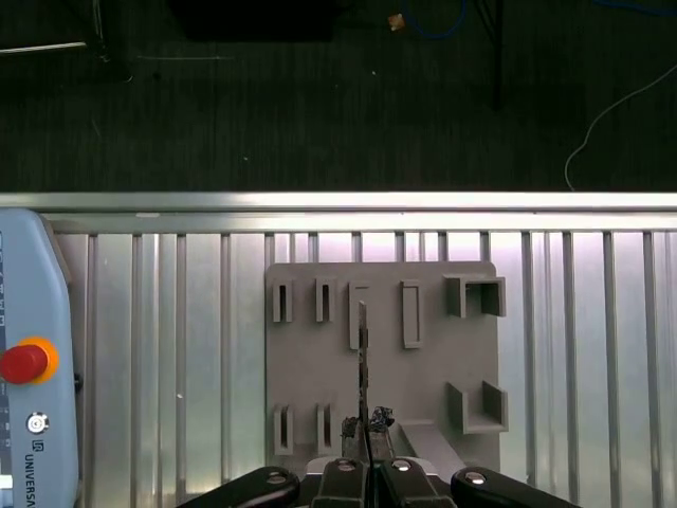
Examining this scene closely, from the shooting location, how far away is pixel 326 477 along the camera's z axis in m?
0.108

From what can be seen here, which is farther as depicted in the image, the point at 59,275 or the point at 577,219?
the point at 577,219

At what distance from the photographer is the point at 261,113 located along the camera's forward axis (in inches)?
46.16

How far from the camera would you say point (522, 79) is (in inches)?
47.54

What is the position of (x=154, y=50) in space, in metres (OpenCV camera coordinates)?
(-0.514, -0.591, 1.171)

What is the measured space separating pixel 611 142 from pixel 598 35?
32.4 centimetres

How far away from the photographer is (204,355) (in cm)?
37.2

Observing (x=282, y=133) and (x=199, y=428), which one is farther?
(x=282, y=133)

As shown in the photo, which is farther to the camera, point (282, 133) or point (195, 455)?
point (282, 133)

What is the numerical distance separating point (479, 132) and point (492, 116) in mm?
61

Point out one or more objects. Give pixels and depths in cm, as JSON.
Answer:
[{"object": "slatted table", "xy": [592, 349], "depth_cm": 38.5}, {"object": "teach pendant", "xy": [33, 372], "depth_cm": 31.2}, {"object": "grey fixture plate", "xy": [440, 365], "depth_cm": 37.2}]

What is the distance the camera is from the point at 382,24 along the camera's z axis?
1203 millimetres

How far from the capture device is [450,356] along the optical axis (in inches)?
14.67

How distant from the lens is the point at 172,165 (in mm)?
1165

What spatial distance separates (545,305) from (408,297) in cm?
13.2

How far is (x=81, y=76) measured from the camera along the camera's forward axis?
3.824 ft

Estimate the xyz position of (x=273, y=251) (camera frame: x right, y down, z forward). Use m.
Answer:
(-0.057, -0.008, 0.379)

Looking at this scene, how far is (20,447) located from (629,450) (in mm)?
523
